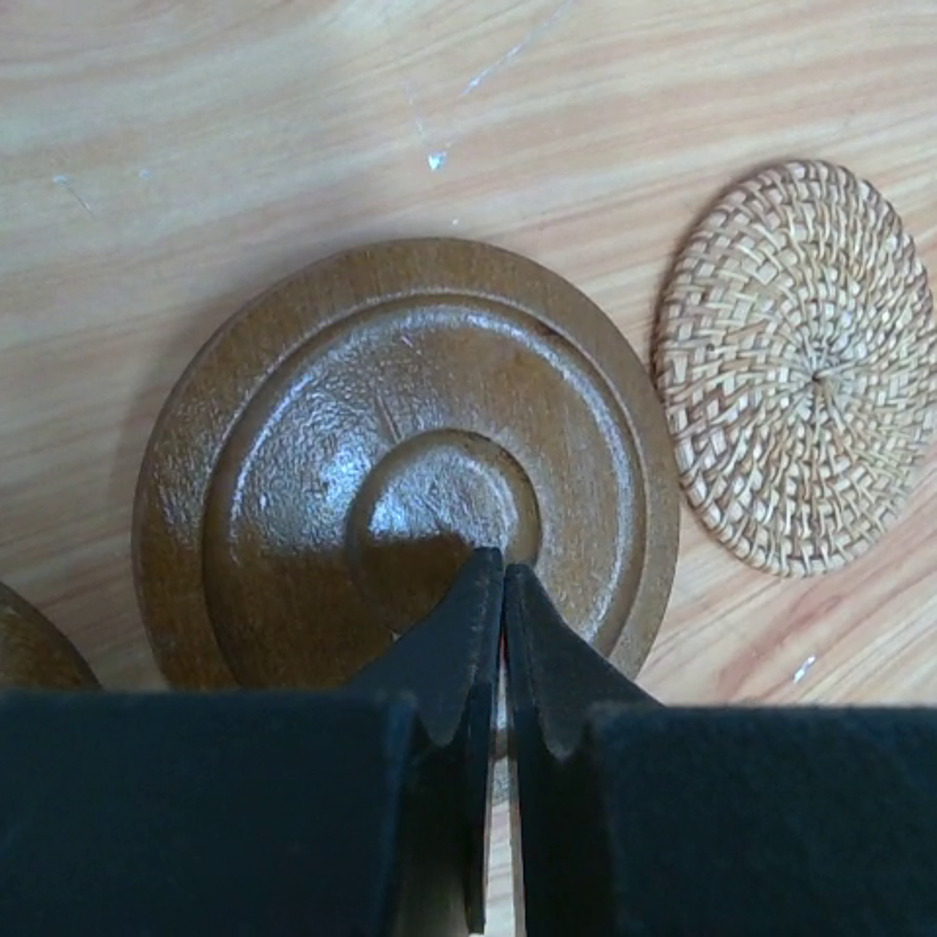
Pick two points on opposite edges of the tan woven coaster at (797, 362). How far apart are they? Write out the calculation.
True size ≈ 10.5 cm
Edges: (796, 162), (796, 574)
Size in pixels = 574 - 162 = 412 px
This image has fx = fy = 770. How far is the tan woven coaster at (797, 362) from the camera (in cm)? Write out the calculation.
Distance = focal length × true size / size in pixels = 770 × 10.5 / 412 = 19.6 cm
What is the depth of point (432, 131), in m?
0.15
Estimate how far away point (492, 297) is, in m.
0.14
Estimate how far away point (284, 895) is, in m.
0.03
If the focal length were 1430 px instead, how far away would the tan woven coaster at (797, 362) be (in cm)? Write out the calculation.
Distance = focal length × true size / size in pixels = 1430 × 10.5 / 412 = 36.4 cm
